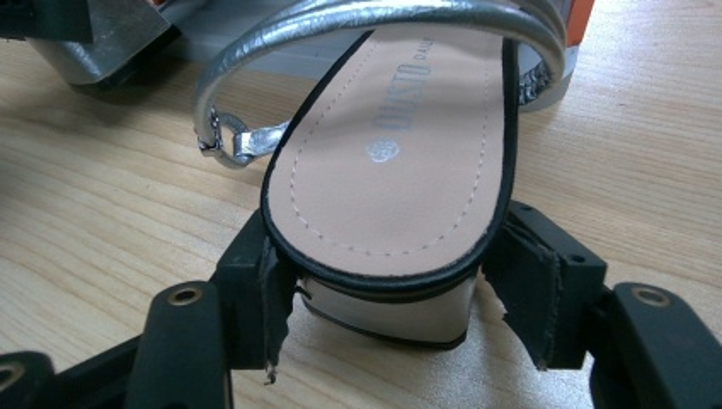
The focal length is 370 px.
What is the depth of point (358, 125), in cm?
9.1
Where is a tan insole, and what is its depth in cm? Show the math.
Position in the image: (383, 183)
Endpoints: (281, 150), (503, 150)
Apparent size = 503 - 281 = 222 px
Physical size ≈ 5.1 cm
Distance from the camera = focal length · physical size / apparent size = 370 · 5.1 / 222 = 8.5 cm
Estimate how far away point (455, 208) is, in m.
0.073
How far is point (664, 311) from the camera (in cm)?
5.8
